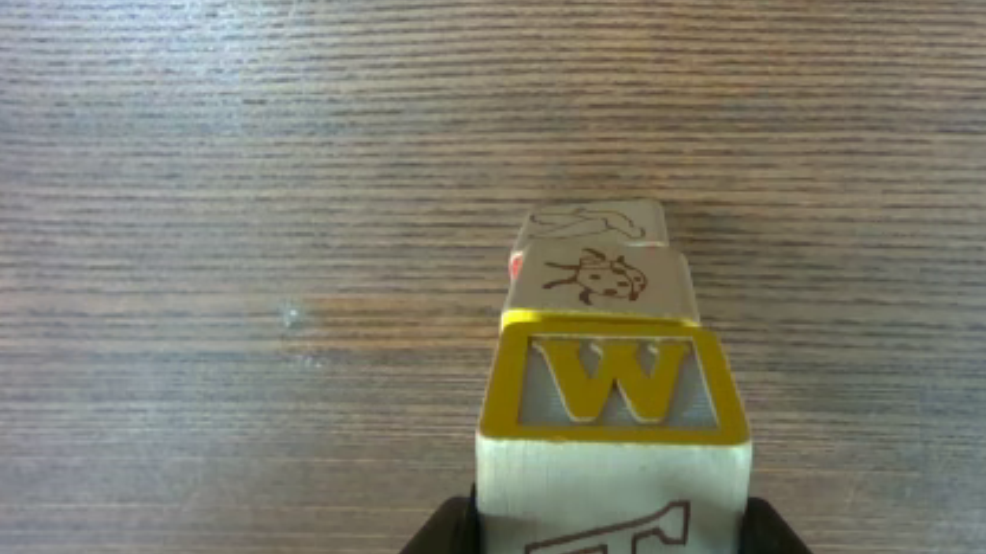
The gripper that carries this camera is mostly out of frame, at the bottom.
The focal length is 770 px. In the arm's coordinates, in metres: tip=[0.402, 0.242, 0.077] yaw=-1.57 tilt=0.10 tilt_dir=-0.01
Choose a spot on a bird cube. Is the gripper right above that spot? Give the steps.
Bird cube: pixel (613, 453)
Going straight down, the gripper lands at: (608, 535)
Offset right in the image ≈ 0.000 m
Offset up in the image ≈ 0.014 m
Image right, in the arm's axes = (cos(yaw), sin(yaw)) = (cos(-1.57), sin(-1.57)) = (0.001, -1.000)
Image up, in the arm's axes = (-sin(yaw), cos(yaw)) = (1.000, 0.001)
Move = offset right × image right + offset up × image up = 0.000 × (0.001, -1.000) + 0.014 × (1.000, 0.001) = (0.014, 0.000) m
Target = tip + move = (0.402, 0.242) + (0.014, 0.000) = (0.416, 0.242) m
Length of the move = √(0.014² + 0.000²) = 0.014 m
Lined up (within 0.02 m)? 0.014 < 0.02, so yes
